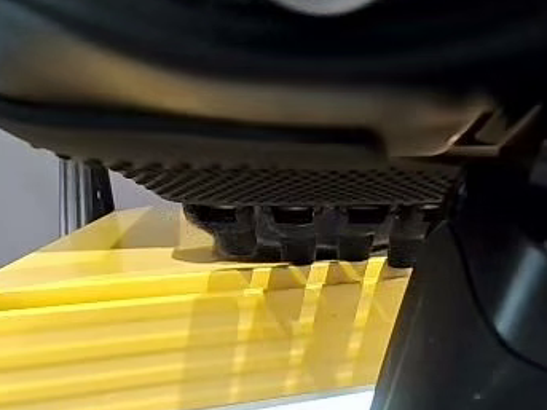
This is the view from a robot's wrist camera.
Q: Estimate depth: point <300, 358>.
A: around 21.1 centimeters
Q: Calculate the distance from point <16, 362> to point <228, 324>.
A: around 8.1 centimeters
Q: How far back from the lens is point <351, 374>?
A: around 21.7 centimeters
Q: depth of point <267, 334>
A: around 20.7 centimeters
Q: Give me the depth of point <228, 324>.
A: around 20.4 centimeters
